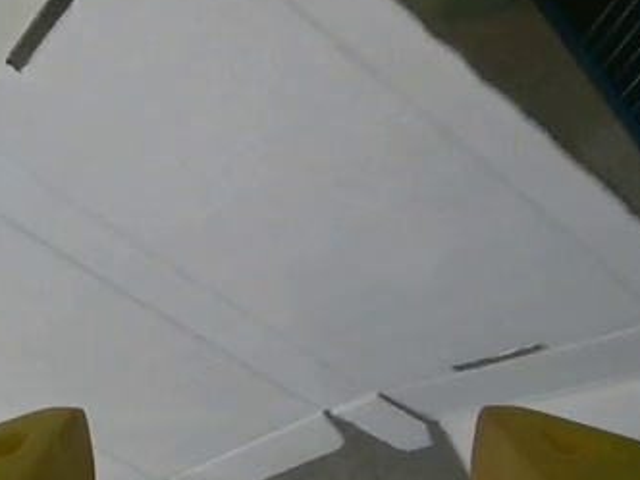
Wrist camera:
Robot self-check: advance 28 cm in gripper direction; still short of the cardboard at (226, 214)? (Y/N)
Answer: N
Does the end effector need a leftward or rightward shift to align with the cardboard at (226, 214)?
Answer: Pretty sure it's left.
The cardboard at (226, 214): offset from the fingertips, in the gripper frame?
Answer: It's 1.6 cm left, 4.4 cm down and 13.2 cm forward in the gripper's frame.
